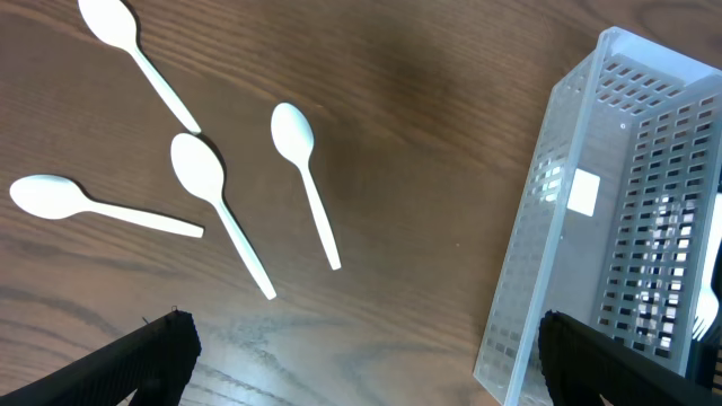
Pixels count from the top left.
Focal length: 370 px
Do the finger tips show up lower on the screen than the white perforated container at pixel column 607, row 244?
Yes.
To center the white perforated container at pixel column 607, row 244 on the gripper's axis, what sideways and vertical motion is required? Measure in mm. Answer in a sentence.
It's 254 mm to the right and 133 mm down in the gripper's frame.
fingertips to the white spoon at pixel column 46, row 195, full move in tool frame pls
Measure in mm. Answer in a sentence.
The fingertips will meet the white spoon at pixel column 46, row 195 after a gripper-frame move of 278 mm to the left, 62 mm down and 217 mm forward.
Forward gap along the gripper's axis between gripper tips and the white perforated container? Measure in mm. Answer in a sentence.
That'd be 251 mm.
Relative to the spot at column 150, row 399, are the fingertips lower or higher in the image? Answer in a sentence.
The fingertips are higher in the image.
